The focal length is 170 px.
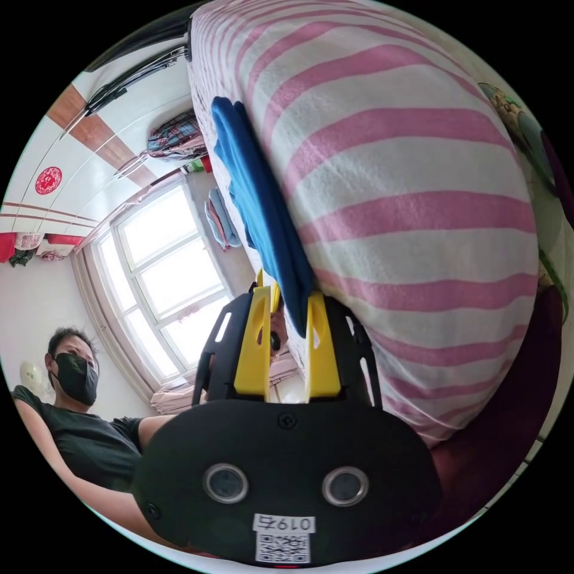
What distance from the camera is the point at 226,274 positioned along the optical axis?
3.197 m

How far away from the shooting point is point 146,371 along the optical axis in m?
2.772

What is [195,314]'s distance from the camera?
3219 millimetres

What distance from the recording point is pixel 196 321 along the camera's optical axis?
128.13 inches

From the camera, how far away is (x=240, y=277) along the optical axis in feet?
10.762

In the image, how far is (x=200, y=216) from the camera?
2.722 meters

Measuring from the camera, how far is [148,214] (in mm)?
2275

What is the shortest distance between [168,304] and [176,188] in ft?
7.553

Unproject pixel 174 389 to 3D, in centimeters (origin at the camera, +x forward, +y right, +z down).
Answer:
(294.9, -253.6, 221.9)

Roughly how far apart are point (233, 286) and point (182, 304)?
120.3 centimetres

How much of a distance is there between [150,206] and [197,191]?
3.026 feet

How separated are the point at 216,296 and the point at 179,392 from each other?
234.5 centimetres

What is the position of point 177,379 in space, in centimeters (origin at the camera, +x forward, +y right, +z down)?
(310.3, -252.6, 203.7)

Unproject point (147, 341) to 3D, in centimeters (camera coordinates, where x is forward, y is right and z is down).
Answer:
(291.6, -309.7, 109.7)

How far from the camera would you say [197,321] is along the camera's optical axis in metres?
3.261

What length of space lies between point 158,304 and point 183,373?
1.685 meters

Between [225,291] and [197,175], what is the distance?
2308 millimetres

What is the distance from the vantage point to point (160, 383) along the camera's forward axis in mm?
2999
